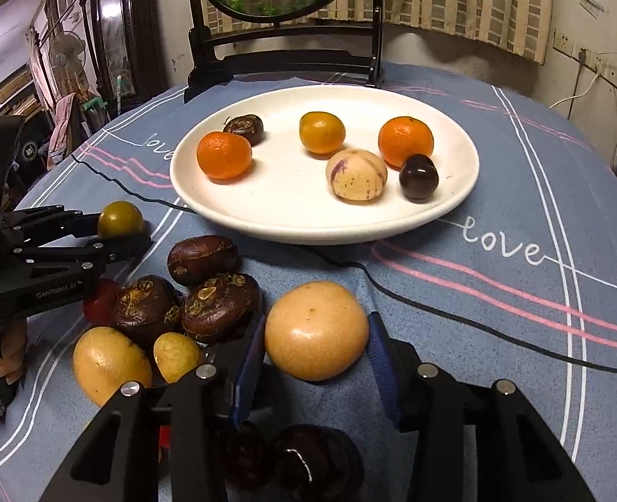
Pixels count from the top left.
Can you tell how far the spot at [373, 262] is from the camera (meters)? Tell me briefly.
The spot at [373, 262] sits about 0.154 m away.
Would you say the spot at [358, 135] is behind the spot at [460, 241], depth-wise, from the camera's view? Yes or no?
Yes
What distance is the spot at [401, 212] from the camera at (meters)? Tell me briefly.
0.170 m, roughly.
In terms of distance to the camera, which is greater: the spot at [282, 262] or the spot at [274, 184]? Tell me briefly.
It's the spot at [274, 184].
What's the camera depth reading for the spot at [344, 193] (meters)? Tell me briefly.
Roughly 0.171 m from the viewpoint.
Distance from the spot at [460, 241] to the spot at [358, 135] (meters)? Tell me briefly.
roughly 0.149 m
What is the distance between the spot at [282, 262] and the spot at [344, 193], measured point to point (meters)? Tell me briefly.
Roughly 0.060 m.
